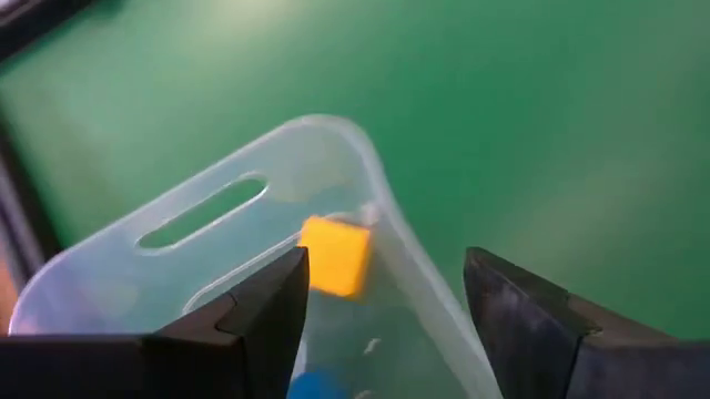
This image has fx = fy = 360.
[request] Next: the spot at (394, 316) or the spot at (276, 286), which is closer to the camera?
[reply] spot at (276, 286)
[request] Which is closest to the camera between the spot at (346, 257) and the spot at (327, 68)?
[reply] spot at (346, 257)
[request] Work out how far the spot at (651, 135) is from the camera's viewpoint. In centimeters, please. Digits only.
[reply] 19.6
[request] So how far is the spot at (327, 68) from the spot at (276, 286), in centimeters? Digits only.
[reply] 19.6
